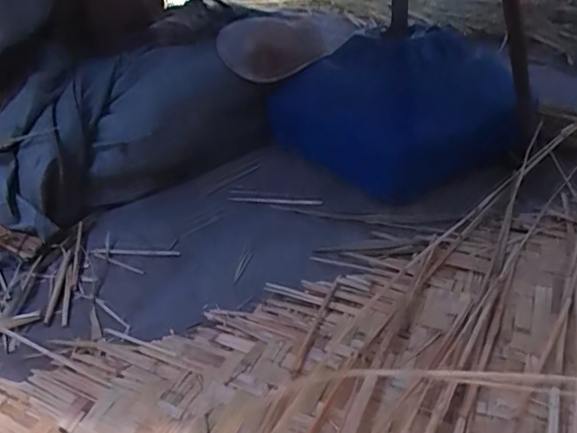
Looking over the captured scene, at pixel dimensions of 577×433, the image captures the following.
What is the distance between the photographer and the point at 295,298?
718 mm

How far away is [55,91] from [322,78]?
516 mm

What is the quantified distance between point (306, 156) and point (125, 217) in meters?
0.372

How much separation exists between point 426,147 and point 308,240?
286mm

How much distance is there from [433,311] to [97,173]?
678 mm

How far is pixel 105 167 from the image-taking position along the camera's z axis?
3.270 ft

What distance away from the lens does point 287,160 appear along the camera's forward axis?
1.043 meters

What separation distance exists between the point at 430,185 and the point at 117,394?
0.595 m

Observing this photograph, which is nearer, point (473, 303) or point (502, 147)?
point (473, 303)

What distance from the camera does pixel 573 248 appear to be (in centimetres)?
73.0

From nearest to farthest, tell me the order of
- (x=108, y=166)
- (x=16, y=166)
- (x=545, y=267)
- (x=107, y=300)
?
1. (x=545, y=267)
2. (x=107, y=300)
3. (x=16, y=166)
4. (x=108, y=166)

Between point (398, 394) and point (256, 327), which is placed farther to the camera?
point (256, 327)

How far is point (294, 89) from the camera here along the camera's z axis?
104.6 centimetres

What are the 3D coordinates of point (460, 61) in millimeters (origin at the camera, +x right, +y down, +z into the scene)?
(324, -292, 968)

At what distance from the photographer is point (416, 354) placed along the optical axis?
0.617m

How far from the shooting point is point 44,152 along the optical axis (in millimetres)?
954

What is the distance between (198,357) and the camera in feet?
2.100

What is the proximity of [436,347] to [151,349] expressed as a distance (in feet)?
1.172

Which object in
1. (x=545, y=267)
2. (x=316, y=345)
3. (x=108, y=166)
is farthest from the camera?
(x=108, y=166)

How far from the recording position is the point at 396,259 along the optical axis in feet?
2.582

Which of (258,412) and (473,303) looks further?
(473,303)

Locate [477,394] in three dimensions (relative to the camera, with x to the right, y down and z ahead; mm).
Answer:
(203, 191, 552)

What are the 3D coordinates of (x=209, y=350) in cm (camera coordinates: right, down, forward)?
(-10.0, 17.0, 65.0)
